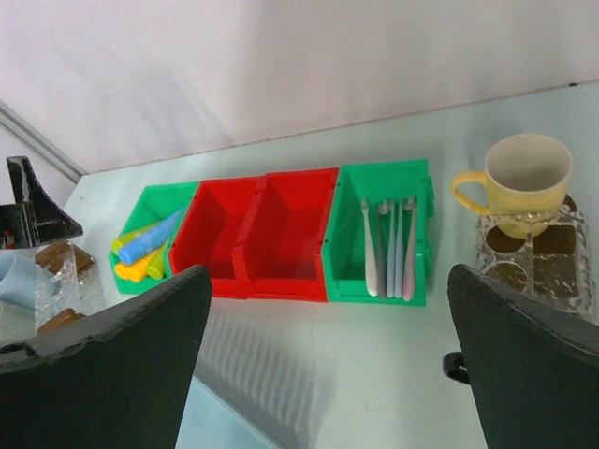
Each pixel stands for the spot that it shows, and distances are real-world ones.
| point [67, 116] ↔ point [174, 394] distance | 35.6 inches. |
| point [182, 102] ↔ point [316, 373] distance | 21.9 inches. |
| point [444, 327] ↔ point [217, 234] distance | 15.4 inches. |
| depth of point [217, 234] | 26.8 inches. |
